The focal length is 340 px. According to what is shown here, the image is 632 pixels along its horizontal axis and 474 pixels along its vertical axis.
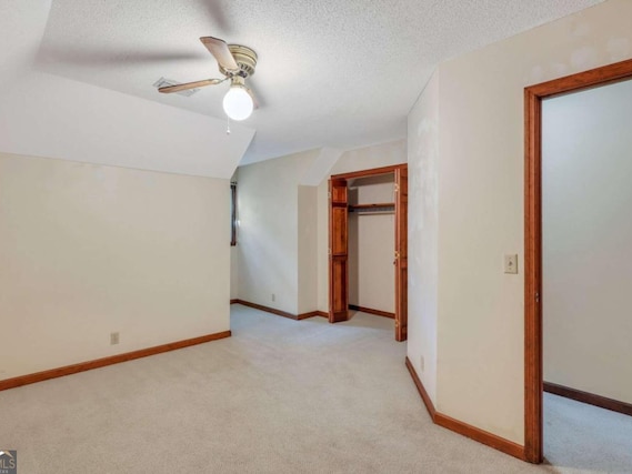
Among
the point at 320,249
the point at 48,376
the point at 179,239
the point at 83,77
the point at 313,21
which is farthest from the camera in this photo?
the point at 320,249

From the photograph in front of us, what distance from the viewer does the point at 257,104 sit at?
297 centimetres

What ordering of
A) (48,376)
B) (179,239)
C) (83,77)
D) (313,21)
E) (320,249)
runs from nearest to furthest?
(313,21) < (83,77) < (48,376) < (179,239) < (320,249)

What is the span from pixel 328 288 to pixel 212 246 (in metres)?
1.89

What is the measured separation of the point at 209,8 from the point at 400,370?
126 inches

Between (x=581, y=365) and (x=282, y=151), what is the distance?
406 centimetres

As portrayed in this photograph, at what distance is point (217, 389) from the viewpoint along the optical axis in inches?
112

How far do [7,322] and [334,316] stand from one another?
3.68 metres

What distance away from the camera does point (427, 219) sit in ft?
8.69

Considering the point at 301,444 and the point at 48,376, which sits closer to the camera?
the point at 301,444

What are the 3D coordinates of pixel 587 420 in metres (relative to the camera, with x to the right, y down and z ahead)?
(1.90, 1.28, 2.45)

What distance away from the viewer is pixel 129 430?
7.27 feet

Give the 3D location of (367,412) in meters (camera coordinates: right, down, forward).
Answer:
(0.37, 1.30, 2.51)

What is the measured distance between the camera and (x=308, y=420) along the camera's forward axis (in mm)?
2389

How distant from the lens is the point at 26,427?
220cm

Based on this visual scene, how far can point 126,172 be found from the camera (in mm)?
3449

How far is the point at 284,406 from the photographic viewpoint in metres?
2.56

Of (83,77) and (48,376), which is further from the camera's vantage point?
(48,376)

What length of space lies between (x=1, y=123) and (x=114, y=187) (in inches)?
39.7

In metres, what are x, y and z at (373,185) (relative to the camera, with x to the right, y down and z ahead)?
(0.92, -0.82, 5.47)

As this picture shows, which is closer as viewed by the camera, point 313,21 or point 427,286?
point 313,21

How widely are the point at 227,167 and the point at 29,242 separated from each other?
6.91ft

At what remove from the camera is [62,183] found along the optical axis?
3.05 meters
